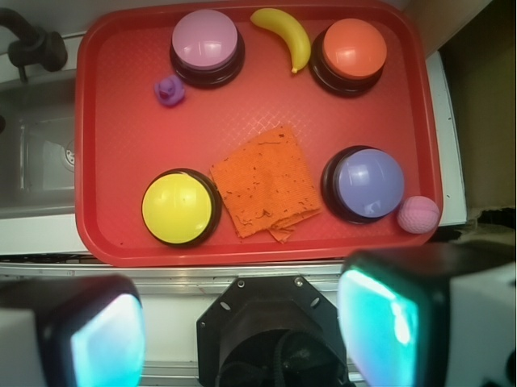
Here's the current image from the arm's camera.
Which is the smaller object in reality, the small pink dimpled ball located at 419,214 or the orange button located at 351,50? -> The small pink dimpled ball
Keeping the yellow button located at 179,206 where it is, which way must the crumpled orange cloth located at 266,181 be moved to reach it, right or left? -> Left
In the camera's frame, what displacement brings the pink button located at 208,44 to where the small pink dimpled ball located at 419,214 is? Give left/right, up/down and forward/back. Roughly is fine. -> Right by 219 mm, down by 184 mm, back by 19 mm
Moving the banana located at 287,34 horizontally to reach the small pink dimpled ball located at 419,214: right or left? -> Right
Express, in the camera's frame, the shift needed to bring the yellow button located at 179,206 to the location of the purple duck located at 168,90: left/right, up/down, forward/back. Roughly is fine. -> Left by 24 mm, up by 129 mm, forward by 40 mm
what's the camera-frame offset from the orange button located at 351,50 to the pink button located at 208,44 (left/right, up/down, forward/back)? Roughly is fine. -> Left by 155 mm, up by 9 mm, forward by 7 mm
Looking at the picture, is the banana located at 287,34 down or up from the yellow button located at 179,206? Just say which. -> Up
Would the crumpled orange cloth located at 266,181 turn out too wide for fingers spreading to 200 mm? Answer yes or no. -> No
